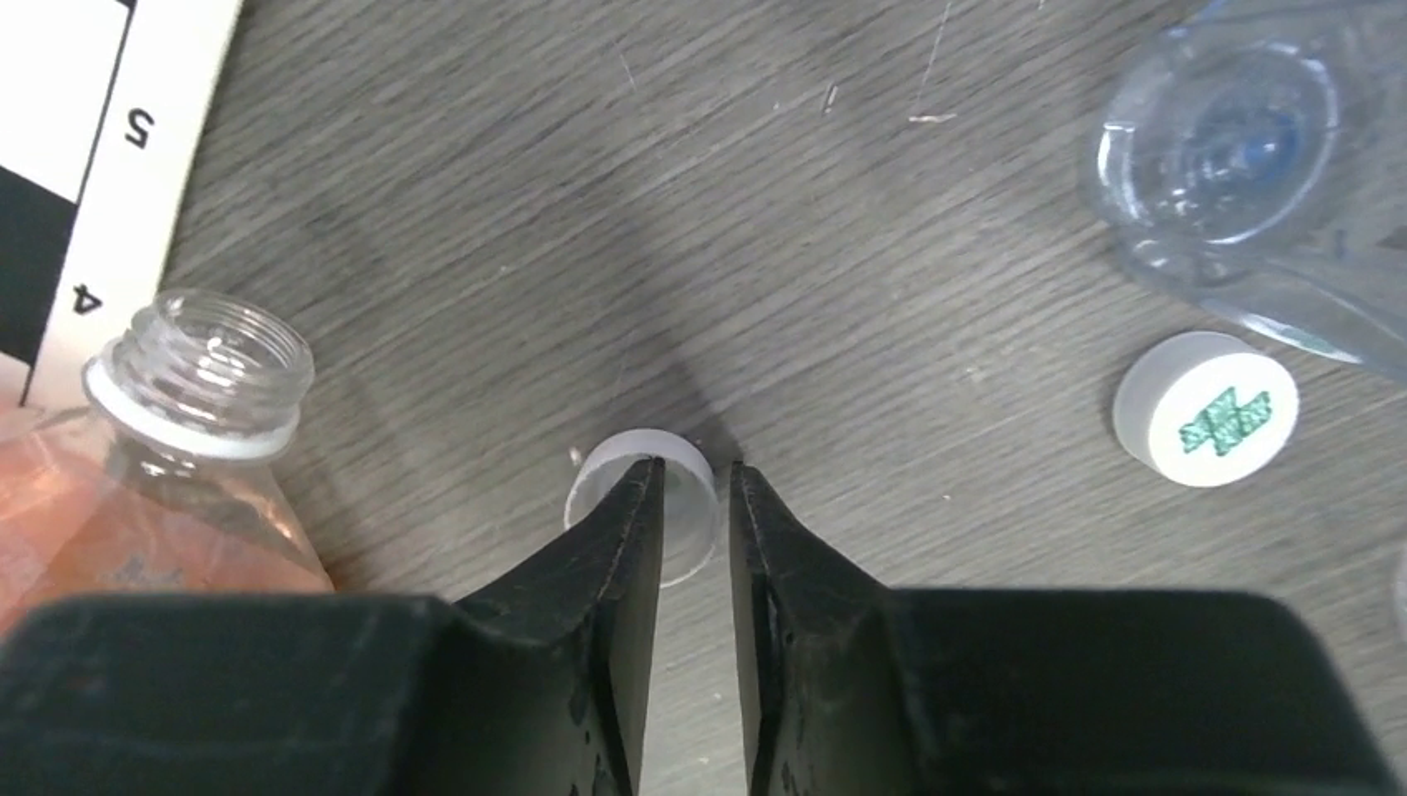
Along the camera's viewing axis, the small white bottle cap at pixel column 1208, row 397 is 14 cm out.
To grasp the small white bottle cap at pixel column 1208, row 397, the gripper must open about 3 cm.
